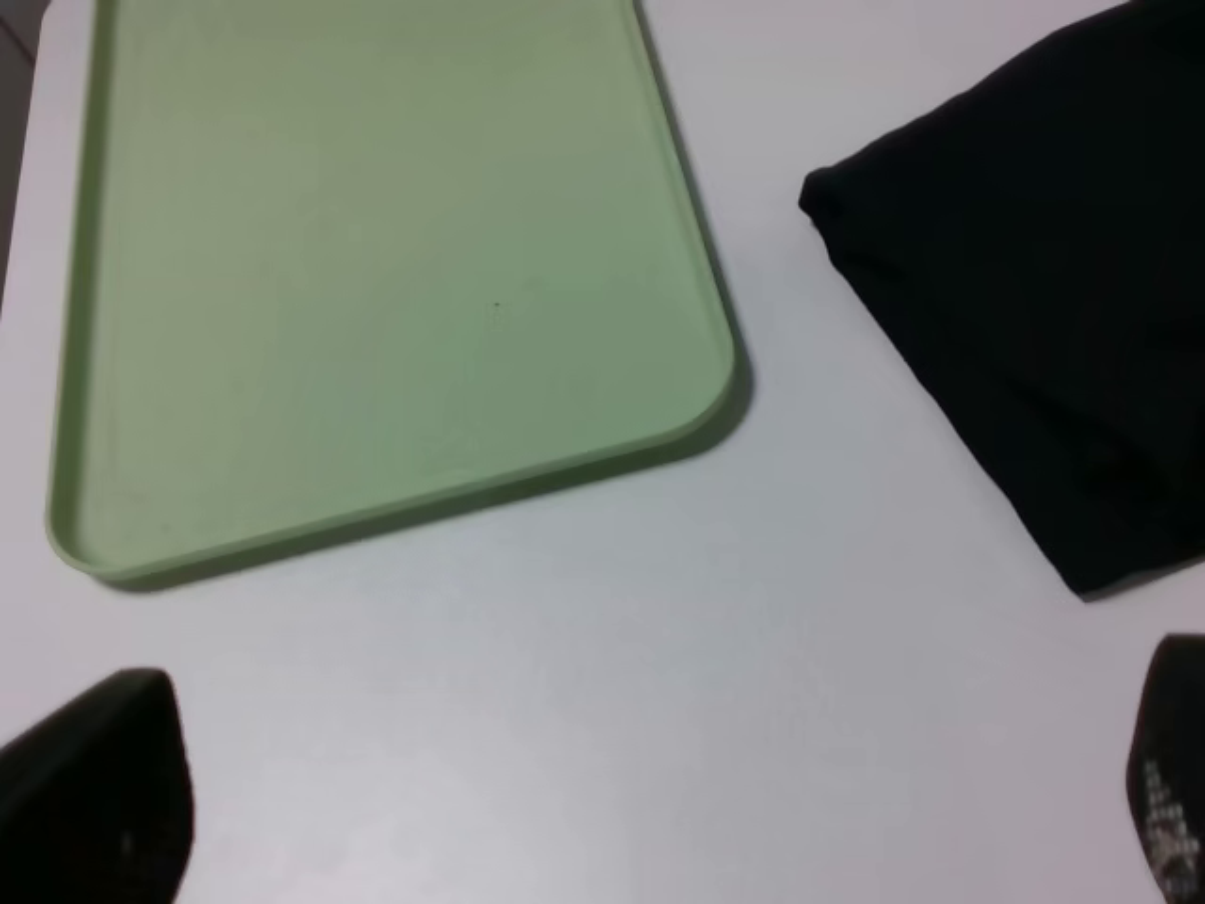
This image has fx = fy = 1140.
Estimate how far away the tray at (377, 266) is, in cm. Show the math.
Actual size ~ 27.7 cm
Edges: (68, 294), (725, 294)
Apparent size = 725 - 68 = 657 px
Distance from the camera = focal length * actual size / apparent size = 1140 * 27.7 / 657 = 48.1 cm
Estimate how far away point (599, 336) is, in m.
0.44
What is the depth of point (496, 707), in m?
0.38
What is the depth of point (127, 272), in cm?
49.8
